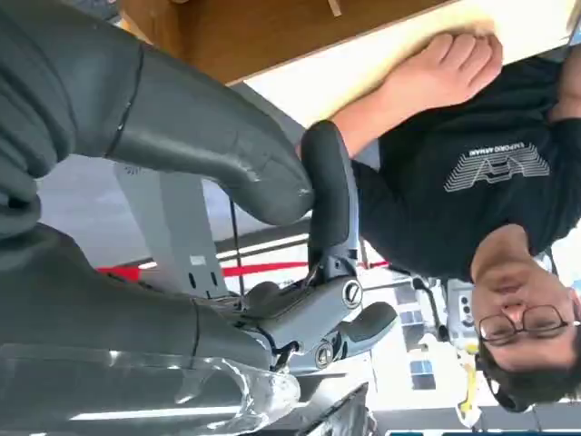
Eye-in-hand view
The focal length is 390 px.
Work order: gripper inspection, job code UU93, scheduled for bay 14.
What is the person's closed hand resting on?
A light-coloured tabletop
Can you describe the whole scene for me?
The view looks upside down, with dark grey robotic fingers filling the left and centre. On the right, a person with glasses and a dark T-shirt sits with an arm on a light-coloured surface. Behind them is a bright room with windows.
Where along the depth axis is point <396, 141>, counting from the camera?
About 81.4 cm
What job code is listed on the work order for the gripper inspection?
The job code is UU93.
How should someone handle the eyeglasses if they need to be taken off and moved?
Hold them gently by the frame and avoid touching the lenses.
Compute the norm of the vector from point <172, 237> to the table at <363, 64>.
About 89.1 cm
